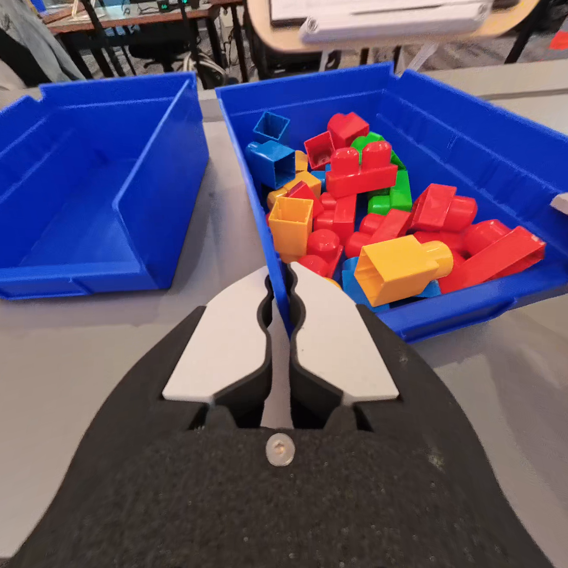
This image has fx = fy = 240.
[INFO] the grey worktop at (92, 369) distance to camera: 19.8 cm
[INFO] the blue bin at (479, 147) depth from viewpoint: 20.0 cm
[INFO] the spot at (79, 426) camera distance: 17.4 cm
